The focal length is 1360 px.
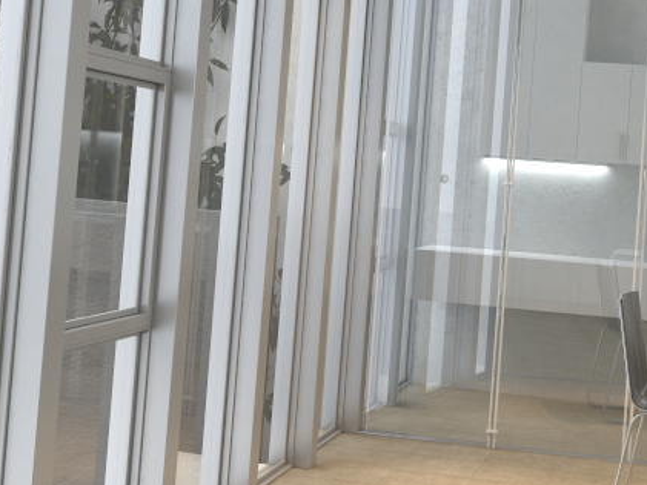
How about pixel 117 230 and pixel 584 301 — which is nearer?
pixel 117 230

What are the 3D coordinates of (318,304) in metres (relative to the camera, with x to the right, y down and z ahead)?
(-0.02, 0.27, 6.12)

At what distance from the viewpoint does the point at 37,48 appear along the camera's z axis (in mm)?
3434

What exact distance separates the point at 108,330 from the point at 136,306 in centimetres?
28

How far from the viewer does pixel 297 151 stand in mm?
5927

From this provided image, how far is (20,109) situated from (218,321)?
1820 millimetres

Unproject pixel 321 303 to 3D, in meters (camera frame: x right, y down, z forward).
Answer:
(0.00, 0.27, 6.12)

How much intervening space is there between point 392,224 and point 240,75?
82.1 inches

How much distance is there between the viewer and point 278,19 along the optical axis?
5.17 metres

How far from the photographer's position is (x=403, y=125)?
22.8 ft

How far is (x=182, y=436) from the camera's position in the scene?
4.84 m

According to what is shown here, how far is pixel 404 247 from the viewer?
698 cm

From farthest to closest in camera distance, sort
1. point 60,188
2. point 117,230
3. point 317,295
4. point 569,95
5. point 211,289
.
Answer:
point 569,95 → point 317,295 → point 211,289 → point 117,230 → point 60,188

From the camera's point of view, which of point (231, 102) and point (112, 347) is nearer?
point (112, 347)

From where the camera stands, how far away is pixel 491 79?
6.80 meters

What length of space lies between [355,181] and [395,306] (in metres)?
0.67

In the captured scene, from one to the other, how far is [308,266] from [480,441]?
1.43 metres

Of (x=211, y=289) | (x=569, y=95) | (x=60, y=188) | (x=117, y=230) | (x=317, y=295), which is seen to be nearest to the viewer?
(x=60, y=188)

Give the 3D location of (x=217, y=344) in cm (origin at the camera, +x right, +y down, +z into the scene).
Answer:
(-39, 37, 512)

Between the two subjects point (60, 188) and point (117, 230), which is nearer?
point (60, 188)

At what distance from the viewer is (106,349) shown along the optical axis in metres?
4.13

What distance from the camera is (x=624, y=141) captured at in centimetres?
668

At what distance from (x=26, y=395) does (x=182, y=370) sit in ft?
3.30
